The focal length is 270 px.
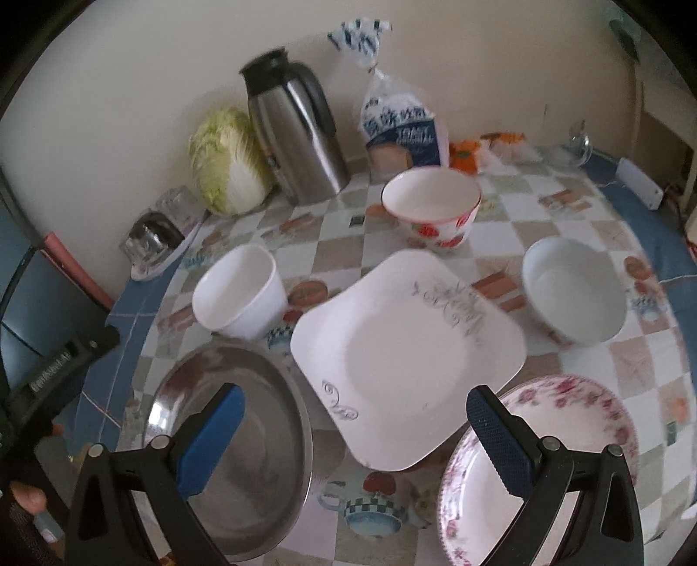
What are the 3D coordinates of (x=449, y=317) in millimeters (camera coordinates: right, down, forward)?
(91, 10, 240)

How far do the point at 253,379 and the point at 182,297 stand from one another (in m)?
0.25

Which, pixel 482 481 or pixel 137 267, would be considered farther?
pixel 137 267

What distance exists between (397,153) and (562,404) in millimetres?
385

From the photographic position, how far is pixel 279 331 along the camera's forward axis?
0.30 metres

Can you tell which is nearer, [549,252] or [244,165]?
[549,252]

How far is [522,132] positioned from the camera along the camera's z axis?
0.38m

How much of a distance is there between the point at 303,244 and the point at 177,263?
1.019 feet

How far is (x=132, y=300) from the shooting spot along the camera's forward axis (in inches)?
18.28

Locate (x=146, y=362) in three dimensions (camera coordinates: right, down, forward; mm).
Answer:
(-339, 91, 336)

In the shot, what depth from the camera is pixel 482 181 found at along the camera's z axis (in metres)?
0.35

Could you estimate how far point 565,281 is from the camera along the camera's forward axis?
0.20 metres

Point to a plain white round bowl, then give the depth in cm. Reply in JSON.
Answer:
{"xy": [575, 292], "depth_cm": 19.5}

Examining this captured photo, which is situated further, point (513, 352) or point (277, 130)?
point (277, 130)

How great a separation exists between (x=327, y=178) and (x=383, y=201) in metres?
0.18

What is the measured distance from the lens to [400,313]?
0.26 m

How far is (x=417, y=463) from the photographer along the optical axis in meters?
0.18

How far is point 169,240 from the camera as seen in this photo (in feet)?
1.55

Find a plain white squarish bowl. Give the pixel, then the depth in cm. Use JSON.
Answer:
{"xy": [240, 296], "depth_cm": 34.0}
